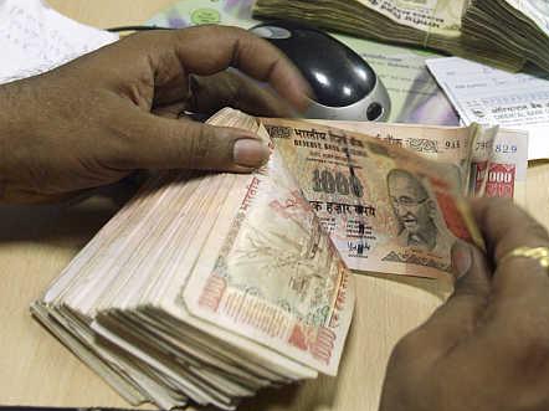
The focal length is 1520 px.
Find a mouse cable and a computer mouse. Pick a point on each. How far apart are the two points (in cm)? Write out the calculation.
Mouse cable: at (139, 29), depth ~ 96.8 cm
Computer mouse: at (331, 72), depth ~ 88.9 cm
Offset in the image plane ~ 12.6 cm
Depth offset = 96.8 - 88.9 = 7.9 cm
Straight-line distance = sqrt(offset in the image plane**2 + depth offset**2) = sqrt(12.6**2 + 7.9**2) = 14.9 cm
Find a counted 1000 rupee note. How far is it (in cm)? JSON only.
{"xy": [396, 188], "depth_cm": 79.9}
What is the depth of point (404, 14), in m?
0.977
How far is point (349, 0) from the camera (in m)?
0.977
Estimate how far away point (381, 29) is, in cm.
97.7
